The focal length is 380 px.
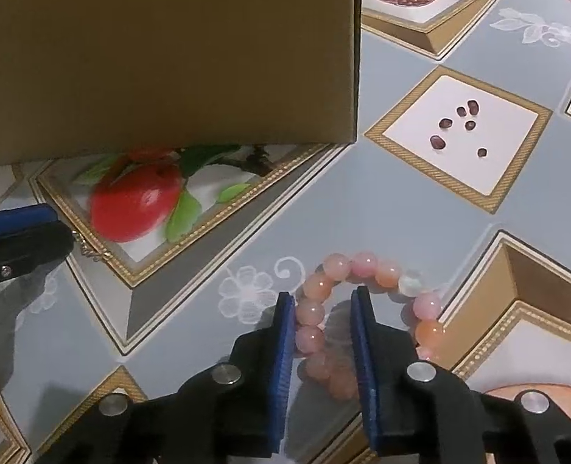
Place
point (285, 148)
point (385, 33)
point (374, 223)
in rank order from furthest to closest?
point (385, 33) → point (285, 148) → point (374, 223)

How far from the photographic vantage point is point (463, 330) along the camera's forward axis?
4.55 inches

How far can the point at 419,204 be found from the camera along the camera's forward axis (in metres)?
0.14

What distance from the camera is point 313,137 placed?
0.16 meters

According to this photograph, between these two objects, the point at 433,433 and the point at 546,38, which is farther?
the point at 546,38

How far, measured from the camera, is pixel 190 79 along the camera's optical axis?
0.426 ft

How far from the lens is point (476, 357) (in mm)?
110

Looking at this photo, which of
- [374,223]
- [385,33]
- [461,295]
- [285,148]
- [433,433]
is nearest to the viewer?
[433,433]

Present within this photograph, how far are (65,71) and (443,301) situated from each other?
0.17m

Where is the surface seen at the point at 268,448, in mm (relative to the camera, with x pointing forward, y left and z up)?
(67, 4, -44)

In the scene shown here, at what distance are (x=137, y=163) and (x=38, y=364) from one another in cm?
10.9

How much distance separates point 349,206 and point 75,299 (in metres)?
0.13

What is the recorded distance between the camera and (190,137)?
0.16m

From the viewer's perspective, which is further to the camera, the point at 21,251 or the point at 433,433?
the point at 21,251

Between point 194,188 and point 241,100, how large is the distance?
0.149ft

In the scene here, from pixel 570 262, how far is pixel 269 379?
0.383 ft

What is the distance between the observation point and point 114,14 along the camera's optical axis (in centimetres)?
10.0

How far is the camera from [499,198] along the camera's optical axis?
132 mm

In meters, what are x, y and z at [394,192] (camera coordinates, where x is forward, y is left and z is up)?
(0.146, -0.044, 0.016)

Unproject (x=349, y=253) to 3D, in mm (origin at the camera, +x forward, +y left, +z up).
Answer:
(138, -24, -8)

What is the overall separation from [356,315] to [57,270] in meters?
0.14

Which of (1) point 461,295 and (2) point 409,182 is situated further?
(2) point 409,182

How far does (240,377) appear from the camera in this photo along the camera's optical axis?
8.0 centimetres
